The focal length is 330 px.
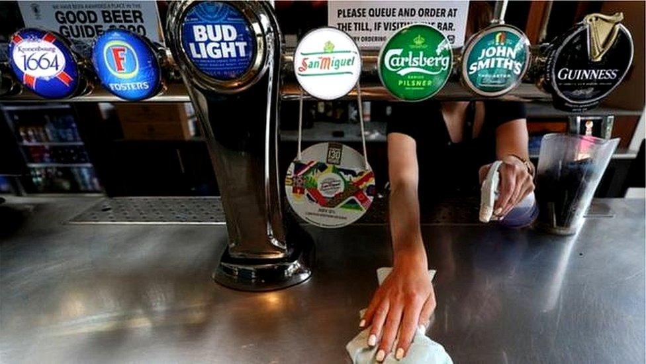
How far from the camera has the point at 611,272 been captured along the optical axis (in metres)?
0.63

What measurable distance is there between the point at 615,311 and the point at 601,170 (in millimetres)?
271

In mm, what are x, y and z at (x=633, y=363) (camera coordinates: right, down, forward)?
(442, 258, 473)

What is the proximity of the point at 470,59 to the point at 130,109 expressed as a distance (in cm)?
226

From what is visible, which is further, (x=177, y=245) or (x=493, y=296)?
(x=177, y=245)

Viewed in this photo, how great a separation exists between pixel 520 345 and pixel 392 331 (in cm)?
20

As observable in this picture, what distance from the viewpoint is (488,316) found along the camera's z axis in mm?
547

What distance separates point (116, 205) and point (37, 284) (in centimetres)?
29

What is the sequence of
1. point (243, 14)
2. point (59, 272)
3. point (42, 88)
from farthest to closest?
1. point (59, 272)
2. point (42, 88)
3. point (243, 14)

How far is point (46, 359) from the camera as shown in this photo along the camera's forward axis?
19.9 inches

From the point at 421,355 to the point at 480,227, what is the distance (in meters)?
0.41

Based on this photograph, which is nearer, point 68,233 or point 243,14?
point 243,14

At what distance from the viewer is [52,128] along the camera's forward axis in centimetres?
252

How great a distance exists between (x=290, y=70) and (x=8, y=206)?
0.96 meters

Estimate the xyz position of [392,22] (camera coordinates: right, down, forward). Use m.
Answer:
(0.11, -0.25, 0.53)

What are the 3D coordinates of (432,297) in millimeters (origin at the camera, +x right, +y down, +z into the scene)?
(184, 194, 558)

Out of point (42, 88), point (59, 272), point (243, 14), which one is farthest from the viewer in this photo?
point (59, 272)

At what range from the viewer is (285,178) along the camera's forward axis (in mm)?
634

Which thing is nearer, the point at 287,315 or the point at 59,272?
the point at 287,315

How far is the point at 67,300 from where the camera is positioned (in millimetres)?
613

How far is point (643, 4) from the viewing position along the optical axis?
5.63 ft

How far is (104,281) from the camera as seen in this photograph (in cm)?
65

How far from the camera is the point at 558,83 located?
18.6 inches
